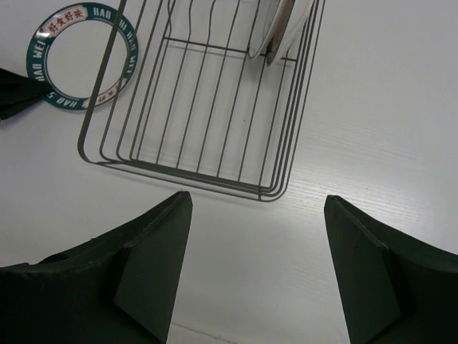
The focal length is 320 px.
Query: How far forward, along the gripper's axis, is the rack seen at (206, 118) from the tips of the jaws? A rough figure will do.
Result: approximately 27 centimeters
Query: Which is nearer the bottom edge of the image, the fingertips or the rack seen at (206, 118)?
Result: the fingertips
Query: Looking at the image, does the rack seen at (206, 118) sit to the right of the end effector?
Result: no
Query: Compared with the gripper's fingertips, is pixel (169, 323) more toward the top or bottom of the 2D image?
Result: bottom
